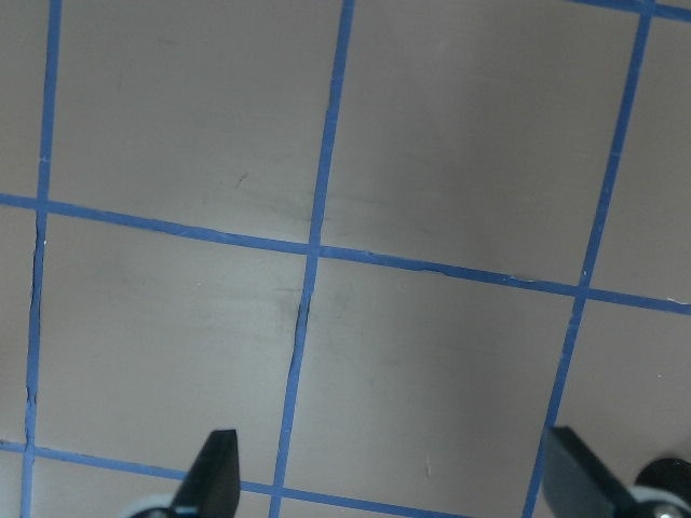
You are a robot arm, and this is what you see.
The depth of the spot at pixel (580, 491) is one hundred twenty-two millimetres.
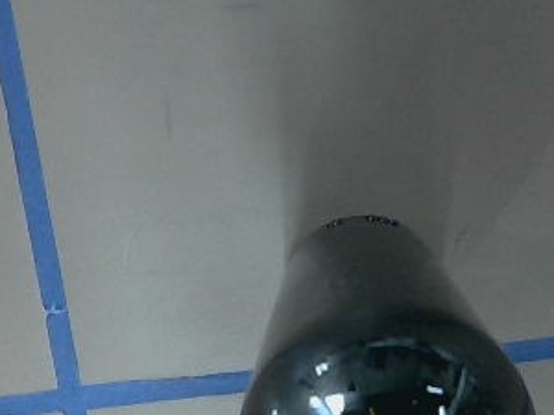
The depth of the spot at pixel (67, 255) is three hundred sixty-two millimetres.
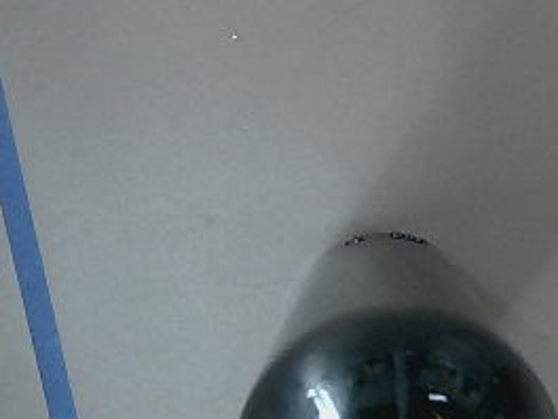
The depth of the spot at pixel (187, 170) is three hundred fifty-two millimetres.
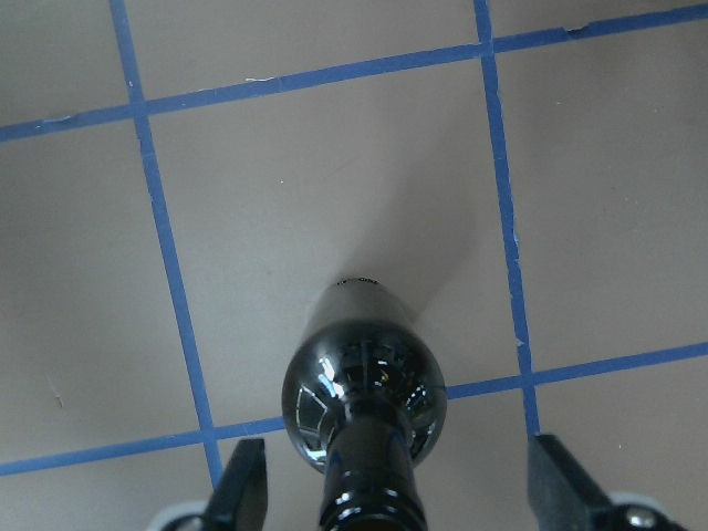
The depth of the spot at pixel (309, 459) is two hundred seventeen millimetres.
